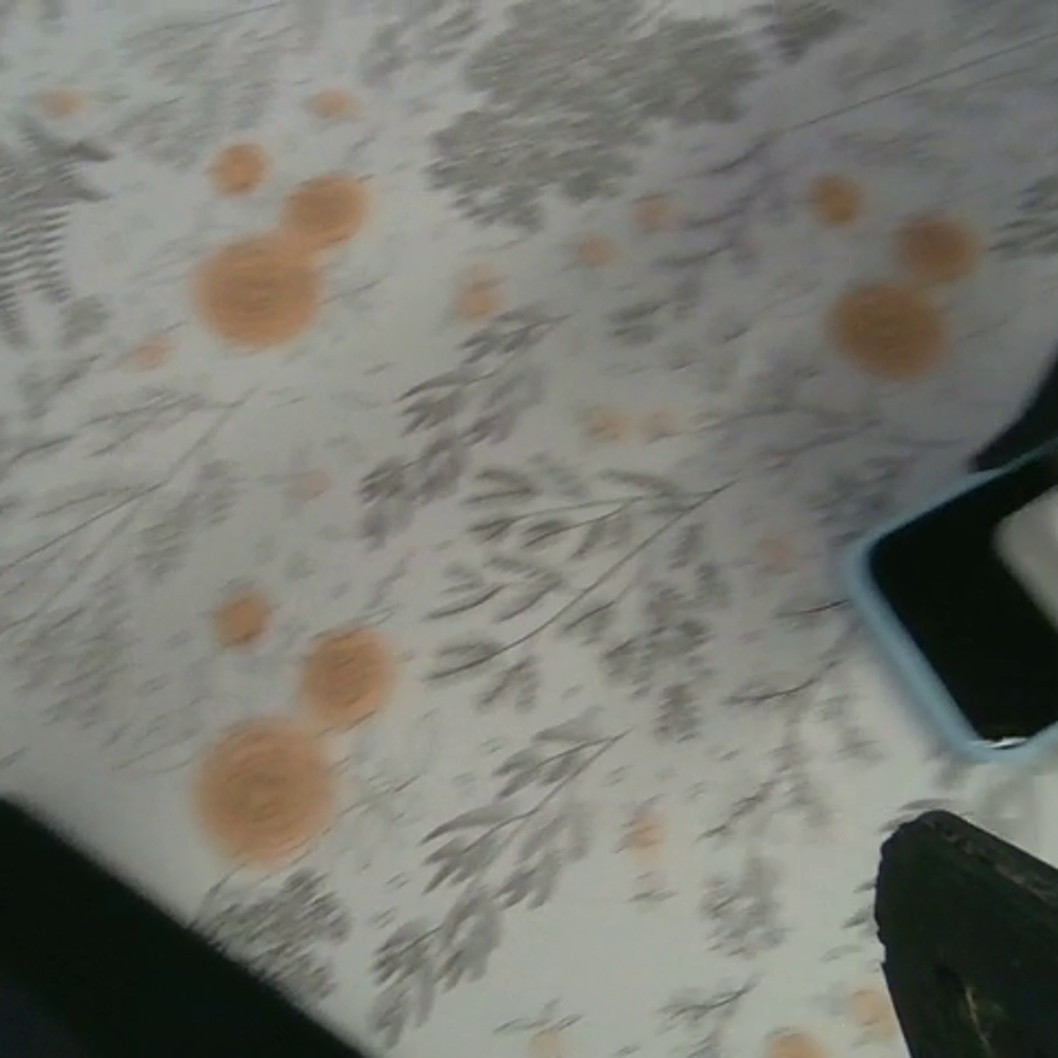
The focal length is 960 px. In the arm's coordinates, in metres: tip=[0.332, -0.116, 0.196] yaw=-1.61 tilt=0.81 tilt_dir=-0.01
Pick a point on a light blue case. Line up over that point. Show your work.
Light blue case: pixel (920, 684)
Where the gripper would land: (449, 889)
Offset right in the image ~ 0.142 m
Offset up in the image ~ 0.056 m
Image right, in the arm's axes = (cos(yaw), sin(yaw)) = (cos(-1.61), sin(-1.61)) = (-0.039, -0.999)
Image up, in the arm's axes = (-sin(yaw), cos(yaw)) = (0.999, -0.039)
Move = offset right * image right + offset up * image up = 0.142 * (-0.039, -0.999) + 0.056 * (0.999, -0.039) = (0.050, -0.144) m
New position = tip + move = (0.332, -0.116) + (0.050, -0.144) = (0.382, -0.260) m
Length of the move = sqrt(0.050**2 + (-0.144)**2) = 0.152 m
Lined up already (within 0.02 m)? 0.152 >= 0.02, so no
